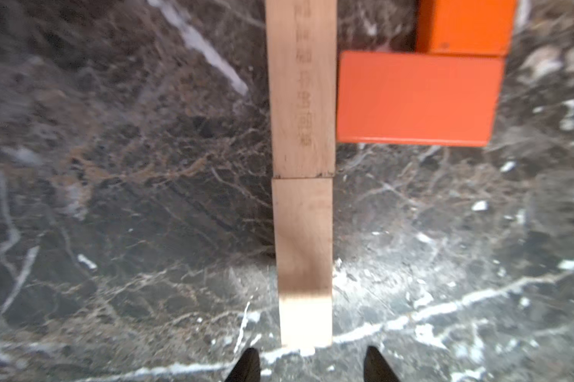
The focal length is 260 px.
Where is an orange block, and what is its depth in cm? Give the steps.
Location: (411, 99)
Endpoints: (338, 96), (496, 102)
Apparent size = √((496 − 338)² + (102 − 96)²) = 158 px
Physical size ≈ 6.0 cm
Depth = focal length × physical size ÷ apparent size = 260 × 6.0 ÷ 158 = 9.9 cm
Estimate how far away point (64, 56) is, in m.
0.103
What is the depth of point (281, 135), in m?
0.099
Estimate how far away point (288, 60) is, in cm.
9.3
